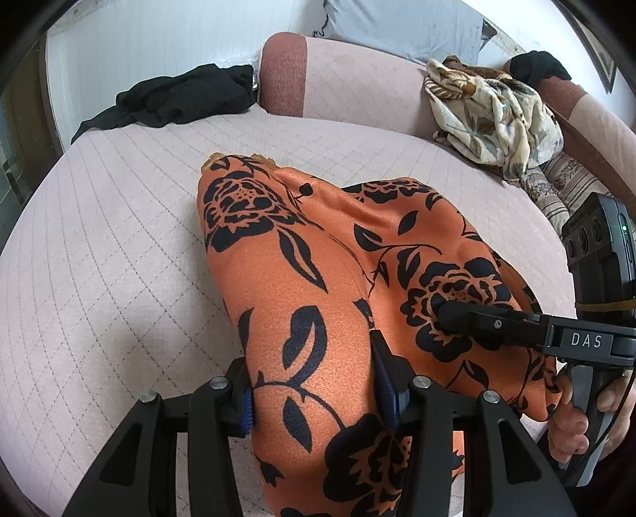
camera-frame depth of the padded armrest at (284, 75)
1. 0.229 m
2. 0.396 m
2
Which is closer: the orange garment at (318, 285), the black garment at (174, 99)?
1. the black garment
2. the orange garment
2
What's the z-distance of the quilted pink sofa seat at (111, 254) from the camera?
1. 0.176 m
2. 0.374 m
1
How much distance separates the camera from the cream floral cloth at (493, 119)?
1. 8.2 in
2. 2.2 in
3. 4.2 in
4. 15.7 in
4
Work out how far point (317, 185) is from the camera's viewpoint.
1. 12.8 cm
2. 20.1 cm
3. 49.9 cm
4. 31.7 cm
2
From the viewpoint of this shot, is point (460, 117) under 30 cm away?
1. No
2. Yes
1
